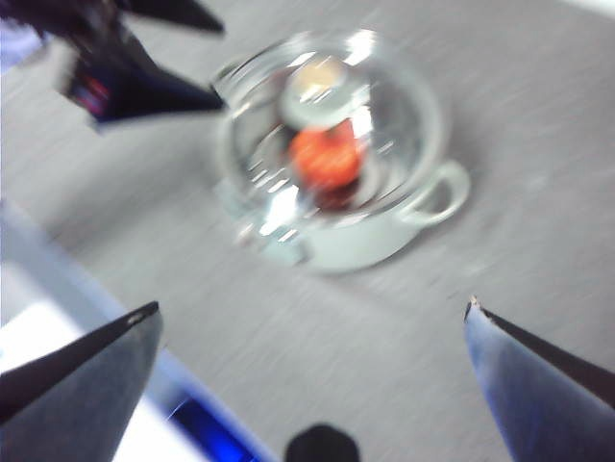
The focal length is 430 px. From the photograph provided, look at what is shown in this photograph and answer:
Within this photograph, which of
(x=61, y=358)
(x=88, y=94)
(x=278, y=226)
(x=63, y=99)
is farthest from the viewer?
(x=63, y=99)

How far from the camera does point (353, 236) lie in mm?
408

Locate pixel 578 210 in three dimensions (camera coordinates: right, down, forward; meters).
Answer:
(0.307, -0.022, 0.507)

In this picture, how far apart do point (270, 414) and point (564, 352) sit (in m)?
0.394

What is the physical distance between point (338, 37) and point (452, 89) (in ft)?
0.688

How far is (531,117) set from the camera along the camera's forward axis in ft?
1.863

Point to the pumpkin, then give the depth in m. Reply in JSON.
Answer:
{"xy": [327, 157], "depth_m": 0.461}

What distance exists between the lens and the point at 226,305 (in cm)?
50.2

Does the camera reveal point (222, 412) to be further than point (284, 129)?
No

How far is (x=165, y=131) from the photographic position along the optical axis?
626 millimetres

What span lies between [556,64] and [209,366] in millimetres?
602

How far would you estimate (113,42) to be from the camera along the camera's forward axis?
11.99 inches

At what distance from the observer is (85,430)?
0.300ft

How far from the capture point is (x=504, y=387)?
0.109 metres

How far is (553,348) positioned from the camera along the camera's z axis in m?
0.102

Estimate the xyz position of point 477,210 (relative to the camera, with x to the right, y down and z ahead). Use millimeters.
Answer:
(194, -23, 521)

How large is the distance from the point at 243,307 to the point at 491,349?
0.409 m

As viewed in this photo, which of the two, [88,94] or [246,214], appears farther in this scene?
[246,214]
